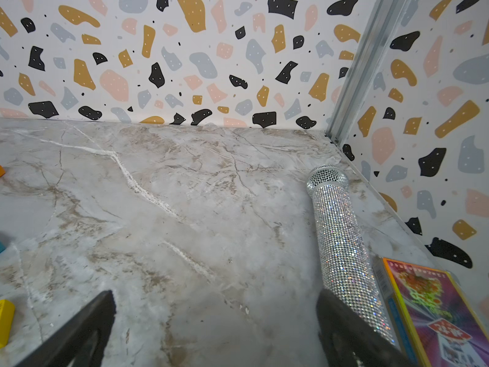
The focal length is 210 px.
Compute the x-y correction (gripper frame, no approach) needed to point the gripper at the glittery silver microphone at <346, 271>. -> The sideways and vertical offset from the gripper's axis to the glittery silver microphone at <346, 271> is 11.0 centimetres to the right and 5.4 centimetres down.
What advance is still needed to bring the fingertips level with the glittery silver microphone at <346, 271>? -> Roughly 6.5 centimetres.
